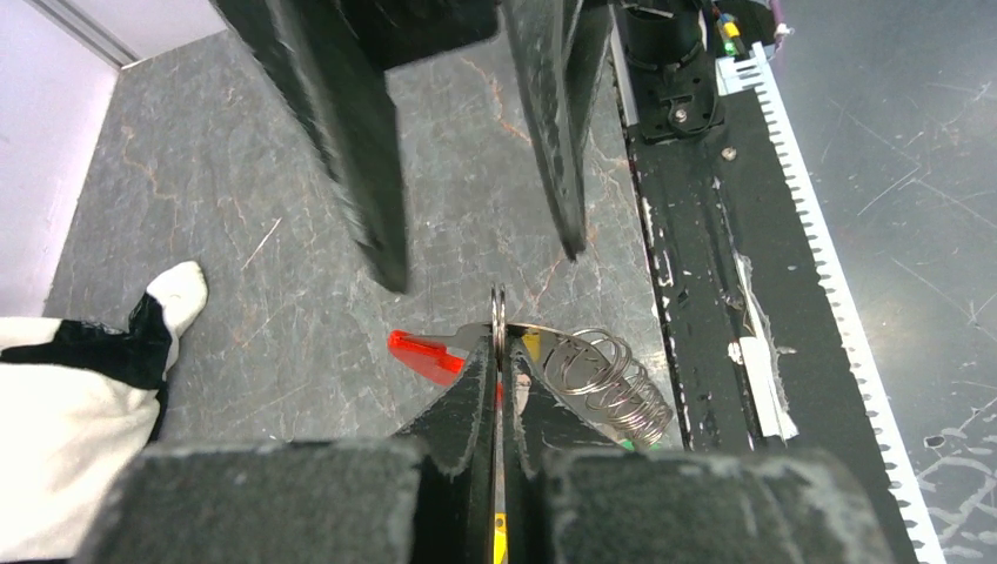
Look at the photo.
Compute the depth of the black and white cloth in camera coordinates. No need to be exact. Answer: About 0.42 m
